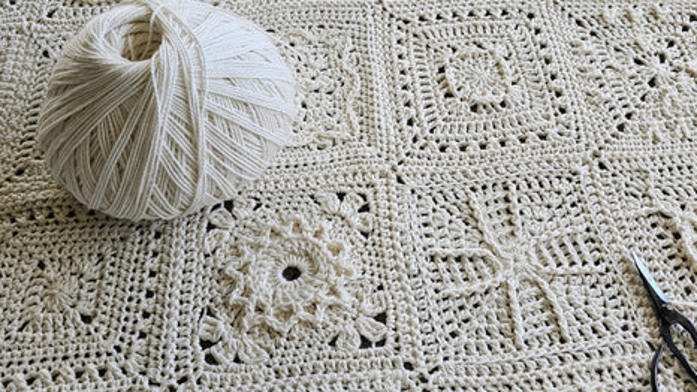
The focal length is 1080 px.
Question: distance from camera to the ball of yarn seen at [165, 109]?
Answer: Roughly 48.4 cm

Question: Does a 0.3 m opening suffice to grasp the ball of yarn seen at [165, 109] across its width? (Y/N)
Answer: Y

